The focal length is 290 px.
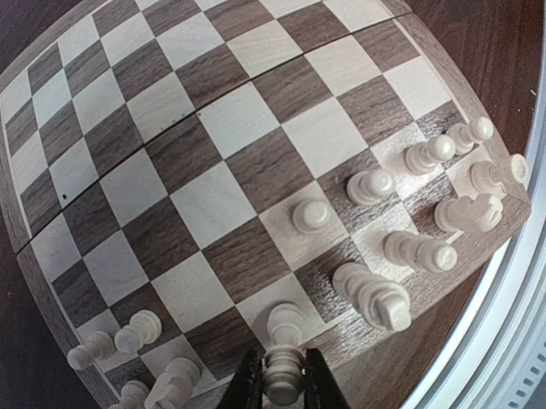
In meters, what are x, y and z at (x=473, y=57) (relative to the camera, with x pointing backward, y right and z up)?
(-0.158, 0.142, 0.115)

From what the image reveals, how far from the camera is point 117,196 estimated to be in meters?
0.127

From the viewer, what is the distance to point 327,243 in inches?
5.00

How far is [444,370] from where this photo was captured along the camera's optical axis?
14.8 cm

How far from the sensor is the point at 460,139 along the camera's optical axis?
0.393ft

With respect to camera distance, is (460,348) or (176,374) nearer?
(176,374)

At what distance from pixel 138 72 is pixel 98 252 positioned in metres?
0.098

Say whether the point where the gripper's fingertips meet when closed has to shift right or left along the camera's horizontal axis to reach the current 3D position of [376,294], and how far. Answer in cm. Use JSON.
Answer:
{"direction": "right", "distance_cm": 2.8}

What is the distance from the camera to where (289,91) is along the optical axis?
12.9 centimetres

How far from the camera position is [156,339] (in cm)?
12.4

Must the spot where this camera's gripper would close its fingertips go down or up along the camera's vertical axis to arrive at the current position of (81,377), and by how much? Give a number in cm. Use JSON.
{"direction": "down", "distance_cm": 4.5}

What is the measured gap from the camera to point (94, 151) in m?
0.128

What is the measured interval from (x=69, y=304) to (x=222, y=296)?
0.091 metres

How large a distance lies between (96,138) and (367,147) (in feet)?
0.455

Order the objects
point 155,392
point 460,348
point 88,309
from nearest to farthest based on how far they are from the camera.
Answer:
point 155,392, point 88,309, point 460,348

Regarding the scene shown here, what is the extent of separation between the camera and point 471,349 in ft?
0.486

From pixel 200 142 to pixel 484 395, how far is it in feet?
0.825

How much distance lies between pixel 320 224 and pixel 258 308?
0.052m

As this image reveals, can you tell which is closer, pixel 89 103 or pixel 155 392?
pixel 155 392

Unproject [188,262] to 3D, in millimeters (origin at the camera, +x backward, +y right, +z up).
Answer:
(-126, -42, -23)

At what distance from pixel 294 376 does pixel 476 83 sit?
0.211 metres

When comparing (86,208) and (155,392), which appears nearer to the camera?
(155,392)

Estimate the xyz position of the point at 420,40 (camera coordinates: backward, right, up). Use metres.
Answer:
(-0.131, 0.080, 0.099)

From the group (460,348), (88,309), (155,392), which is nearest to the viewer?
(155,392)

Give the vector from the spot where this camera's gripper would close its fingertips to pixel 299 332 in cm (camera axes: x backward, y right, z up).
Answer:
(-1.7, 0.6, 0.4)

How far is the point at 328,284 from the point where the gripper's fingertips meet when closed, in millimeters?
44

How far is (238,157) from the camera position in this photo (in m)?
0.128
